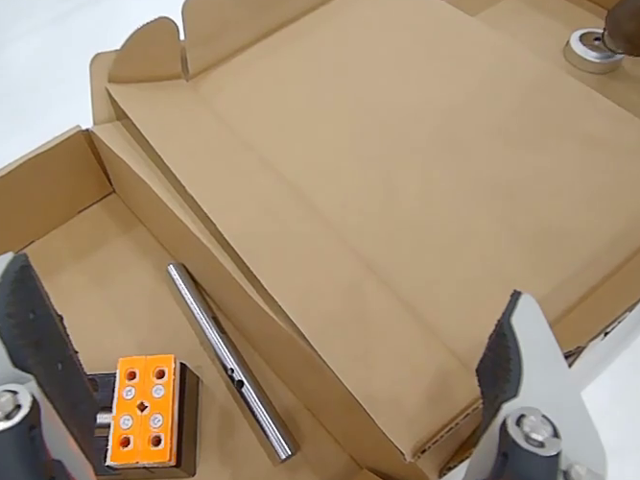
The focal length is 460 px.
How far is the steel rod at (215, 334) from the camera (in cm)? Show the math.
True span ~ 15.2 cm
Opposite edges: (171, 263), (291, 458)
Span in pixels = sqrt((291 - 171)**2 + (458 - 263)**2) = 229 px
Depth = focal length * true span / span in pixels = 460 * 15.2 / 229 = 30.5 cm
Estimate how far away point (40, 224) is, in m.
0.349
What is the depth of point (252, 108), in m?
0.338
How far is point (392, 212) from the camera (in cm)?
28.0
